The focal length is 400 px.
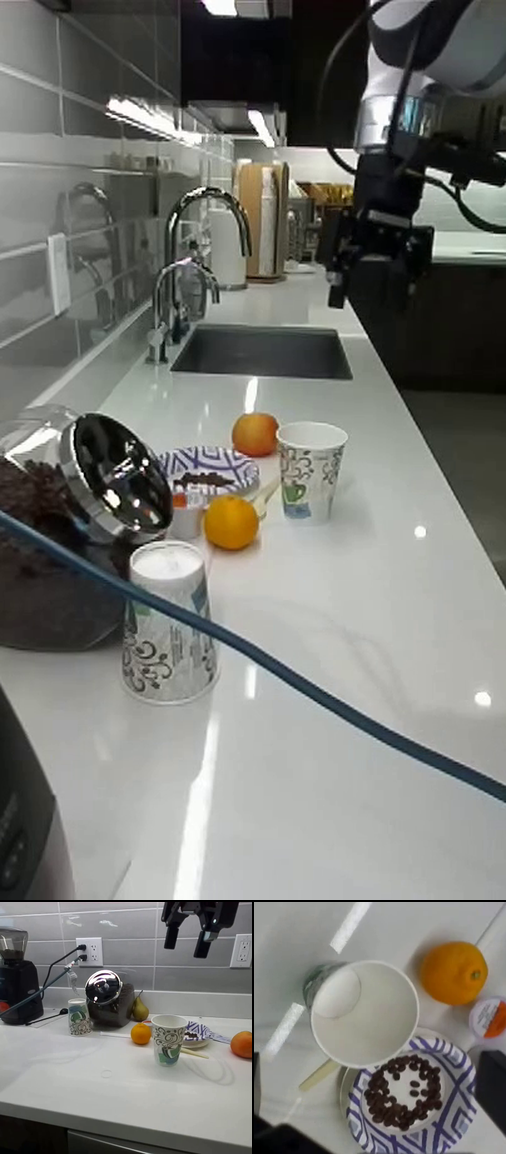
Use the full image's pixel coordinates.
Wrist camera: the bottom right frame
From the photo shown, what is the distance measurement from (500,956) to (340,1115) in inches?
9.82

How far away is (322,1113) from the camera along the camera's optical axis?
0.461 meters

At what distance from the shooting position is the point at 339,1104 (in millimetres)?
465

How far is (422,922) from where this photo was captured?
43.5 cm

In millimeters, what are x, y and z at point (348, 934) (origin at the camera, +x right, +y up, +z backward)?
(-32, 95, -411)

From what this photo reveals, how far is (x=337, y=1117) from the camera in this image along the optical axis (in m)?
0.469

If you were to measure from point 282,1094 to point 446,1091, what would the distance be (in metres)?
0.192

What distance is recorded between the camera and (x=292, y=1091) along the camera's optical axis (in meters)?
0.441

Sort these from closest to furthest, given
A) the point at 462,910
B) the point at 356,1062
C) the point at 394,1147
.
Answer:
the point at 356,1062 < the point at 462,910 < the point at 394,1147

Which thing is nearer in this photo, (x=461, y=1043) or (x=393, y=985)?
(x=393, y=985)

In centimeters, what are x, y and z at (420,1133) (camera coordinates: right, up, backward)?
(4.6, -12.4, -50.2)

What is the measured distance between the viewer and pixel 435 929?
1.449ft

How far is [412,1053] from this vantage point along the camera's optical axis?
0.475 metres

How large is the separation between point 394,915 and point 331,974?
143mm

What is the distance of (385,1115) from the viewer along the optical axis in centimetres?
48.5

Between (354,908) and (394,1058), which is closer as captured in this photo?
(354,908)

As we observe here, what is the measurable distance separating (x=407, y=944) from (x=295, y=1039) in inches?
6.07
